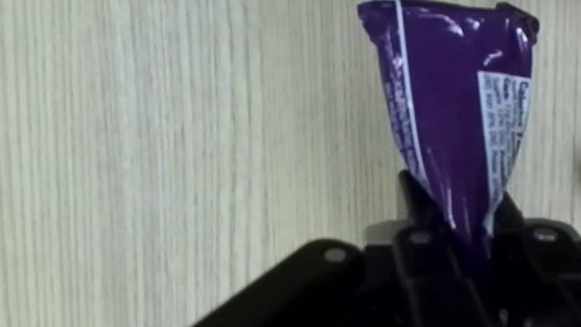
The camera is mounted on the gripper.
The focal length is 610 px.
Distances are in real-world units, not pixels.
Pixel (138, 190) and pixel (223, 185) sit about 36 millimeters from each other.
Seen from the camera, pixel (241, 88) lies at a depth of 239 millimeters.
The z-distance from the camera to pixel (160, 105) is 246 millimeters.
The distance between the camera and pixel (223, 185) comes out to 246 millimeters.
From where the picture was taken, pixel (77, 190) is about 259 millimeters away.
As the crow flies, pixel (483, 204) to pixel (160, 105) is 150 millimeters.
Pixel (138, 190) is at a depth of 254 millimeters.
